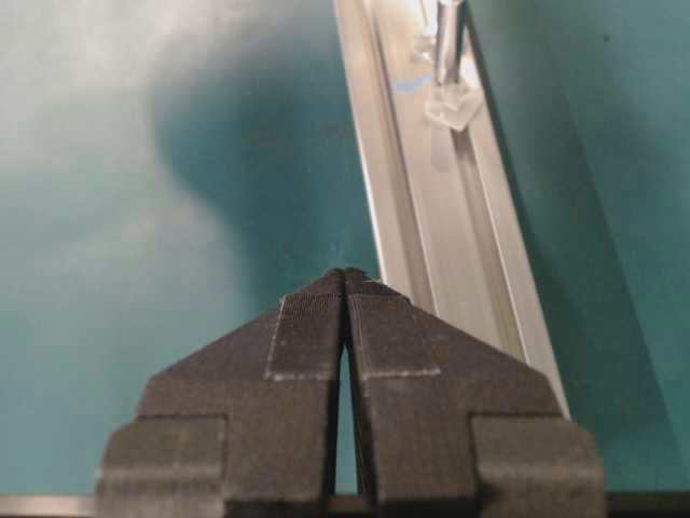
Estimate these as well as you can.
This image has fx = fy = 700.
What's the range from the camera to the spot at pixel (335, 235)? Around 32.2 centimeters
How far is the grooved aluminium rail at (453, 227) from me, looking through this camera? Around 29.6 centimeters
Could you estimate how far the spot at pixel (83, 462) is from the camera? Around 29.4 centimeters
